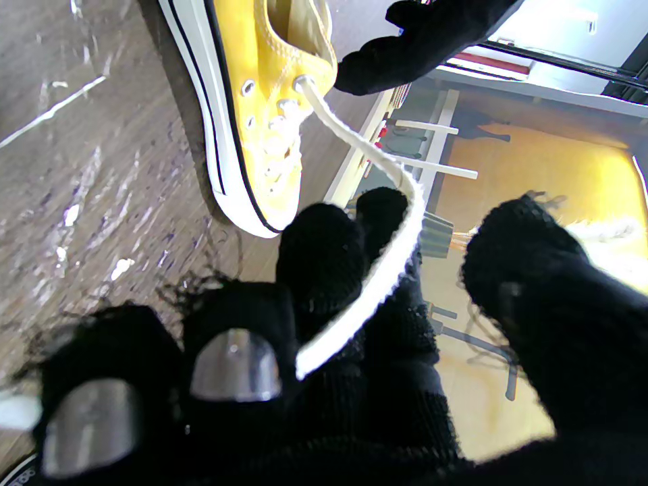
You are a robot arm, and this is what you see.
is the spot at pixel (250, 35) closer than 3 inches to the camera

Nope.

Would you say the spot at pixel (121, 61) sits under 9 inches away from the camera?

Yep.

So how far away from us is the spot at pixel (152, 269) in this picture?

9.0 inches.

How far is the spot at pixel (551, 94) from me, looking through this camera?

35.6 inches.

From where this photo was taken, how far away is the spot at pixel (490, 187)?

29.0 inches.

Is the spot at pixel (1, 177) nearer than 8 inches to the camera or not?

Yep.

